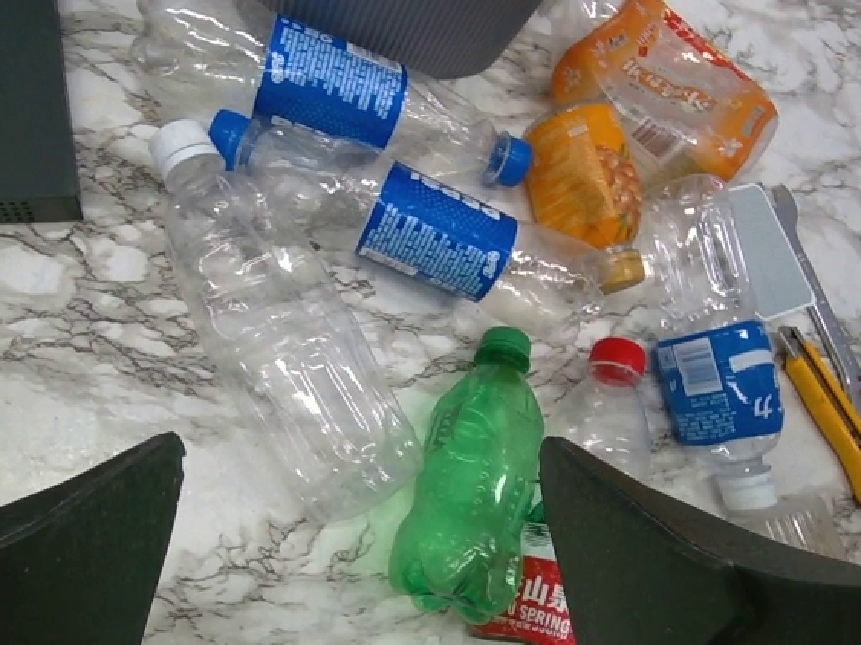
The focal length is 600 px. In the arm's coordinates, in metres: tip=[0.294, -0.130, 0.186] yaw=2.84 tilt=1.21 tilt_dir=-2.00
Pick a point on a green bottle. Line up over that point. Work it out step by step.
Green bottle: at (454, 557)
Going straight down, the gripper lands at: (264, 511)
Error right in the image ≈ 0.074 m
Error up in the image ≈ -0.023 m
Image right, in the arm's axes = (cos(yaw), sin(yaw)) = (cos(2.84), sin(2.84)) = (-0.955, 0.297)
Image up, in the arm's axes = (-sin(yaw), cos(yaw)) = (-0.297, -0.955)
Move = error right × image right + error up × image up = 0.074 × (-0.955, 0.297) + (-0.023) × (-0.297, -0.955) = (-0.064, 0.044) m
New position = tip + move = (0.294, -0.130) + (-0.064, 0.044) = (0.230, -0.086) m
Length of the move = √((-0.064)² + 0.044²) = 0.078 m
Already lined up (within 0.02 m)? 0.078 ≥ 0.02, so no
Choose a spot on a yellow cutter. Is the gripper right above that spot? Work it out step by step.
Yellow cutter: at (832, 411)
Going straight down, the gripper lands at: (264, 511)
Error right in the image ≈ 0.399 m
Error up in the image ≈ 0.080 m
Image right, in the arm's axes = (cos(yaw), sin(yaw)) = (cos(2.84), sin(2.84)) = (-0.955, 0.297)
Image up, in the arm's axes = (-sin(yaw), cos(yaw)) = (-0.297, -0.955)
Move = error right × image right + error up × image up = 0.399 × (-0.955, 0.297) + 0.080 × (-0.297, -0.955) = (-0.405, 0.042) m
New position = tip + move = (0.294, -0.130) + (-0.405, 0.042) = (-0.111, -0.088) m
Length of the move = √((-0.405)² + 0.042²) = 0.407 m
Lined up (within 0.02 m)? 0.407 ≥ 0.02, so no
